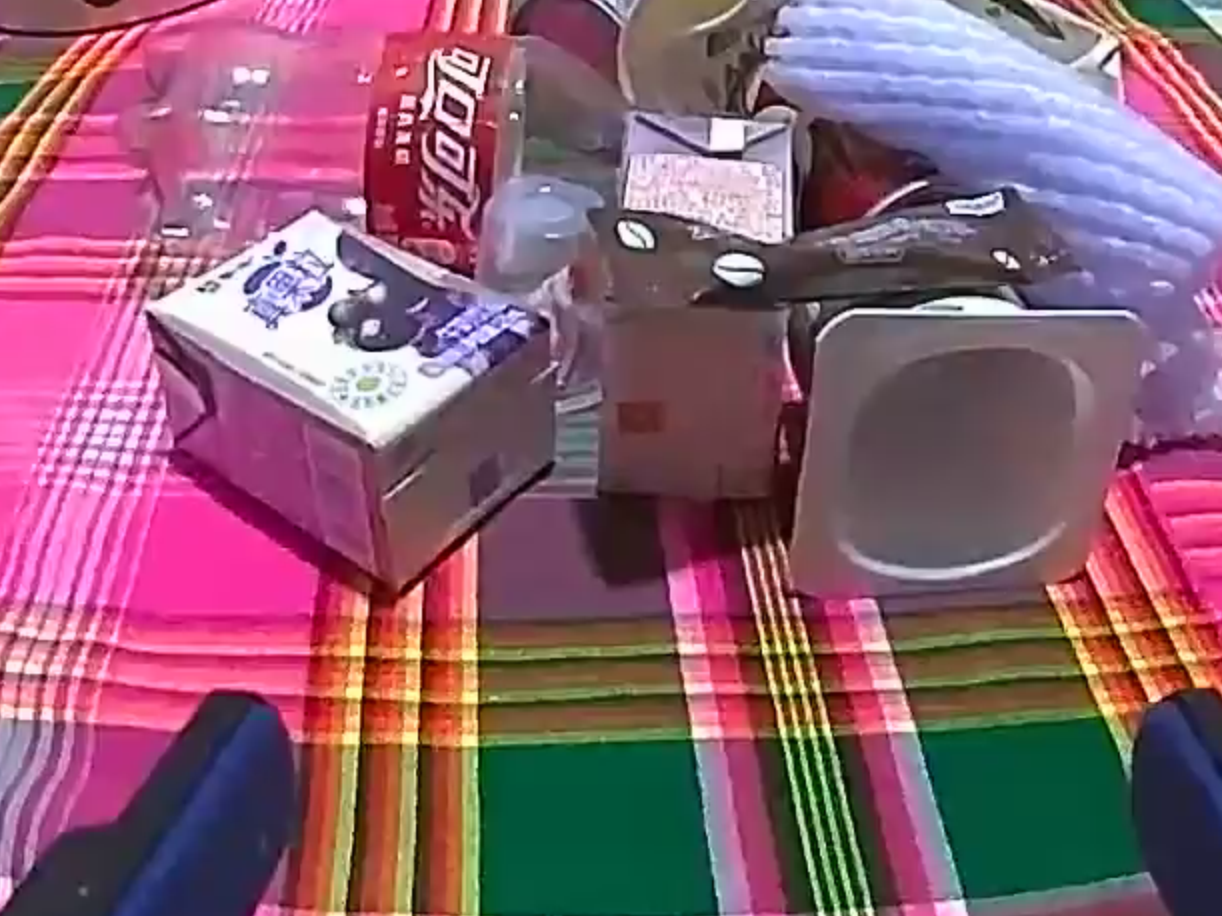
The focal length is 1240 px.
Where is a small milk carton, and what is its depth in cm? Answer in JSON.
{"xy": [343, 377], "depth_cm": 21.7}
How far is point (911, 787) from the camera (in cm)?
19.9
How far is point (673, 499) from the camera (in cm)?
25.1
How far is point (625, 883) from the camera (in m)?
0.180
